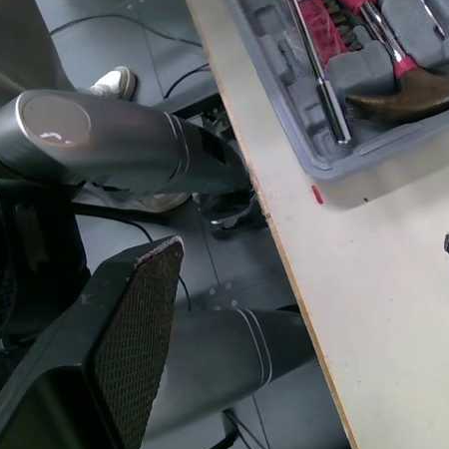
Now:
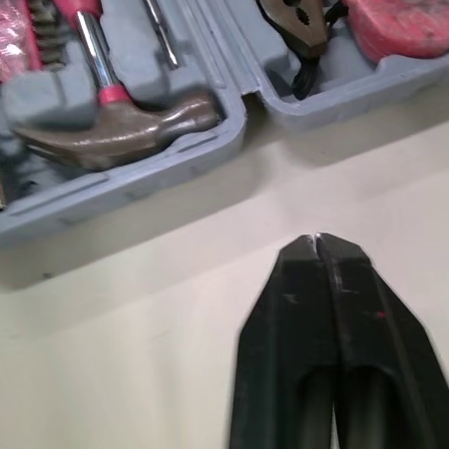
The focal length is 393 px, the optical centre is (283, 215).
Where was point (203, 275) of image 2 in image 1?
out of view
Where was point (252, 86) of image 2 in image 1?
out of view
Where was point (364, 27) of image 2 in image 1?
out of view
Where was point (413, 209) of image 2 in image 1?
out of view
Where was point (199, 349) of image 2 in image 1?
out of view
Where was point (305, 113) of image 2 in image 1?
out of view
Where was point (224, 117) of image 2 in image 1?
out of view
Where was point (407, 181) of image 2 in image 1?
out of view
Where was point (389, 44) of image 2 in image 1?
out of view
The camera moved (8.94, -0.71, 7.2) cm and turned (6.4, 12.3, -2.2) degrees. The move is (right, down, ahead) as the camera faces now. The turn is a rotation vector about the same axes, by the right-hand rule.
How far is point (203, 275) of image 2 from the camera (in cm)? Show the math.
Same point in image 1: out of view, so can't triangulate
Depth ≈ 14.5 cm
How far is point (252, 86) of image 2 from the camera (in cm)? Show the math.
Same point in image 1: out of view, so can't triangulate
Depth ≈ 15.3 cm
